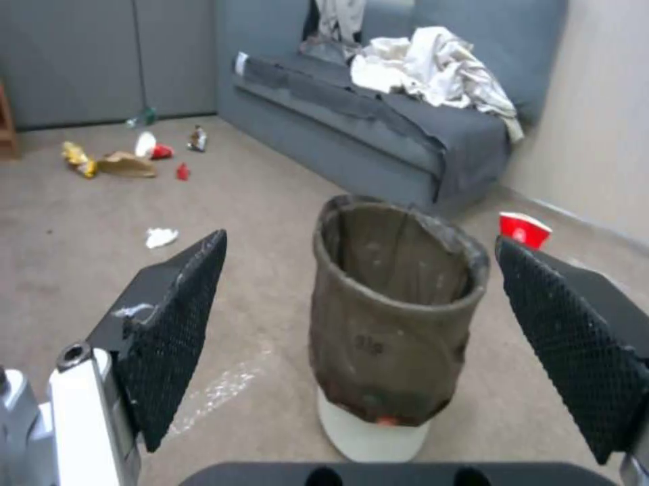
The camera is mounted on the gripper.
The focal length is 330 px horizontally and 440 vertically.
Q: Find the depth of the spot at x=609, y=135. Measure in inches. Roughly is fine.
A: That's 51 inches.
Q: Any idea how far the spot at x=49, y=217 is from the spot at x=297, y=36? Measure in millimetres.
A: I get 1451 millimetres.
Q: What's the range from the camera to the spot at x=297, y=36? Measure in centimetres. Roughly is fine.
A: Depth: 191 centimetres.
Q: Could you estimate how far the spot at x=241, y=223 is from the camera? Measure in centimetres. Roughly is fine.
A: Around 103 centimetres.
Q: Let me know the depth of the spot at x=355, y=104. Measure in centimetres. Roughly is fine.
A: Somewhere near 118 centimetres.
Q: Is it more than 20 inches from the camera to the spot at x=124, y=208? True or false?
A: True.
